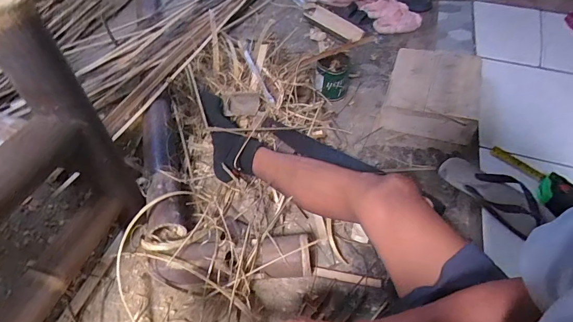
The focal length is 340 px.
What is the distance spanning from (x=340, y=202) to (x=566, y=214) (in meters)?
0.368

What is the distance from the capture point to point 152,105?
2.854 feet

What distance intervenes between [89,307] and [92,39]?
0.709 meters

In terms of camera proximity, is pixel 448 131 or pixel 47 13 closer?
pixel 448 131

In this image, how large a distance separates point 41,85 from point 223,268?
41.7cm

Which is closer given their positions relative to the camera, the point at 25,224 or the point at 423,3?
the point at 25,224

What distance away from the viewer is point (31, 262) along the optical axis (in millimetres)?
698

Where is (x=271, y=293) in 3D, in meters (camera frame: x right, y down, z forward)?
(-0.030, 0.259, 0.671)

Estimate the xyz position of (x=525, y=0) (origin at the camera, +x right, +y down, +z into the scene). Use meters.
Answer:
(0.773, -0.519, 1.103)

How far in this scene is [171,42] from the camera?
1.059 metres

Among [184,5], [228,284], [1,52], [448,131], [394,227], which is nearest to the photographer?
[1,52]

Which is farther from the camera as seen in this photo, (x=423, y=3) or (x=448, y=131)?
(x=423, y=3)

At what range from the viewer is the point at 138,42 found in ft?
3.317

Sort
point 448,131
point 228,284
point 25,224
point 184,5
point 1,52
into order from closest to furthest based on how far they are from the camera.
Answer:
1. point 1,52
2. point 228,284
3. point 25,224
4. point 448,131
5. point 184,5

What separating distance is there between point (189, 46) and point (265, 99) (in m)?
0.370

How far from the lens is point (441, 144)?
0.883 m

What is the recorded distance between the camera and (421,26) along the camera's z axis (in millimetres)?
1201

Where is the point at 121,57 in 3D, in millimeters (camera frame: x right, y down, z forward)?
(-468, -295, 970)

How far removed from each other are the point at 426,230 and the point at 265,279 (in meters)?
0.322

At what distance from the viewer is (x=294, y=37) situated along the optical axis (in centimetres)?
118.2

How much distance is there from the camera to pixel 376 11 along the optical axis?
4.153ft

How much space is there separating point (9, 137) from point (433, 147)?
0.873 metres

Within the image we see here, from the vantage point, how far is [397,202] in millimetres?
571
